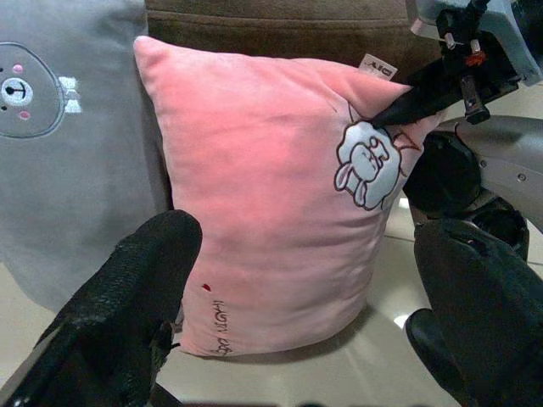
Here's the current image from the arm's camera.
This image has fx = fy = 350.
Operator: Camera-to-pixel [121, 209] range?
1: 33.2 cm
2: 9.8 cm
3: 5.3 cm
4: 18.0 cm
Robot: 1
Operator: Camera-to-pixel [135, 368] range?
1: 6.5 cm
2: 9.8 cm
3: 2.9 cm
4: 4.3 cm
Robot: 1
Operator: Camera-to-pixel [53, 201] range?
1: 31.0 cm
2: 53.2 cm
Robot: 1
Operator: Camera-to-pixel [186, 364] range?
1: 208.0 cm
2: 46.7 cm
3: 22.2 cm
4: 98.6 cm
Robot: 2
